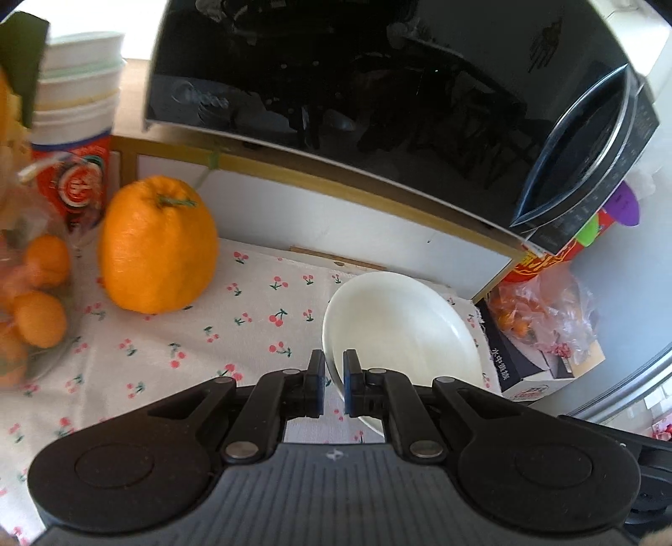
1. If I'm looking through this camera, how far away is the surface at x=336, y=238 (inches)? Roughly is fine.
Its depth is about 13 in.
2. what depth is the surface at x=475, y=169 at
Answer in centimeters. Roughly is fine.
The camera is 23 cm from the surface at x=475, y=169.
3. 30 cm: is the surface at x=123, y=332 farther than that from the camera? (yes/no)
no
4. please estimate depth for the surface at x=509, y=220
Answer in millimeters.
272 mm, roughly.
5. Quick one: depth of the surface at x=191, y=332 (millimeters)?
It's roughly 214 mm from the lens.
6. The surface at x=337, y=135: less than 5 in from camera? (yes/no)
no
